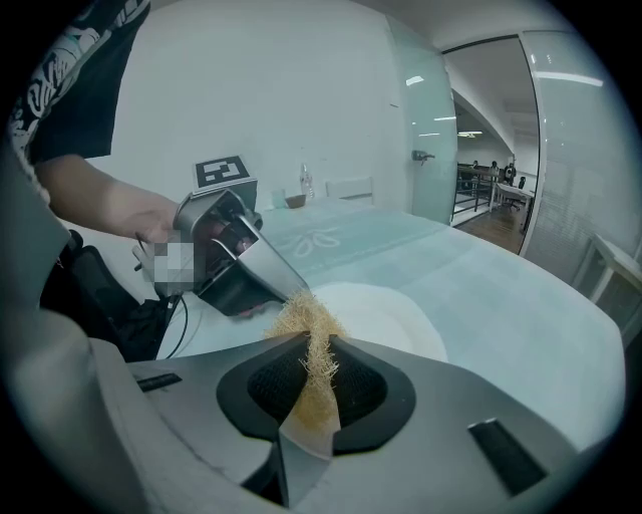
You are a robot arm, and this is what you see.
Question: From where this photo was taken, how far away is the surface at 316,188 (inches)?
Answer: Estimated at 33.6 in.

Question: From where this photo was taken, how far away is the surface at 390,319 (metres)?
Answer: Roughly 0.130 m from the viewpoint.

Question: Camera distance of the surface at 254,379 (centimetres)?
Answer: 5.1 cm or so.

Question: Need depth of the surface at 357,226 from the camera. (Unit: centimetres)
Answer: Somewhere near 36.8 cm.

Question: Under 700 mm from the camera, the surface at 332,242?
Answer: Yep

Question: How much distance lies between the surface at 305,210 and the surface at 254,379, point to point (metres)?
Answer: That's roughly 0.620 m.

